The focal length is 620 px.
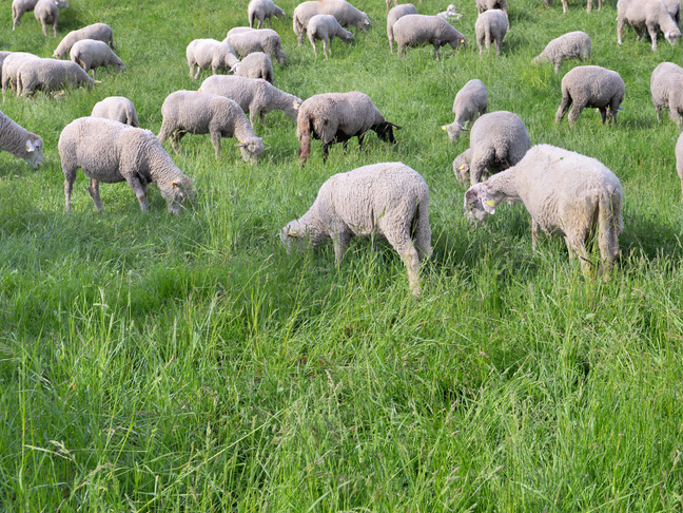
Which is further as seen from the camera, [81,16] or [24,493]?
[81,16]

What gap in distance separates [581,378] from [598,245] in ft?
6.25

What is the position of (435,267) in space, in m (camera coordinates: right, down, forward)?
(0.76, 0.09, 4.98)

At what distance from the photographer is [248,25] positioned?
17938 millimetres

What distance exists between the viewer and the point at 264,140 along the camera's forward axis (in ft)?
32.8

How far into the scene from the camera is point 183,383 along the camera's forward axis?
10.4 feet

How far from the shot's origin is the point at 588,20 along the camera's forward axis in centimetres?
1539

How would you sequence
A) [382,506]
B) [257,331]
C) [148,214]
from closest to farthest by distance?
1. [382,506]
2. [257,331]
3. [148,214]

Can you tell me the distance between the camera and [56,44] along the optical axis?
18388mm

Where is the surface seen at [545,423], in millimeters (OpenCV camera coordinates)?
(958, 784, 2874)

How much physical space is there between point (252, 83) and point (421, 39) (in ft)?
17.7

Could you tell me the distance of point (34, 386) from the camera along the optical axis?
3193mm

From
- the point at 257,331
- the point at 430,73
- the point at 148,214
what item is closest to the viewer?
the point at 257,331

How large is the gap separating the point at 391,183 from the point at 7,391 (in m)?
2.93

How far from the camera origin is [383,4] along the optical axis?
19354 millimetres

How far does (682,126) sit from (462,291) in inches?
298

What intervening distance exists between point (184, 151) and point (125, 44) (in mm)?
10091

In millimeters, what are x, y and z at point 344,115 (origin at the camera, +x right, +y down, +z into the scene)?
(49, -2056, 9103)

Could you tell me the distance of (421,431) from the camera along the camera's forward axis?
112 inches

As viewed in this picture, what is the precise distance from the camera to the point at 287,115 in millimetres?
11162

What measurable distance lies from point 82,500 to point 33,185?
6.37 meters

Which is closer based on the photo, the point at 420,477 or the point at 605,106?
the point at 420,477

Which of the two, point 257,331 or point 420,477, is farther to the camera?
point 257,331
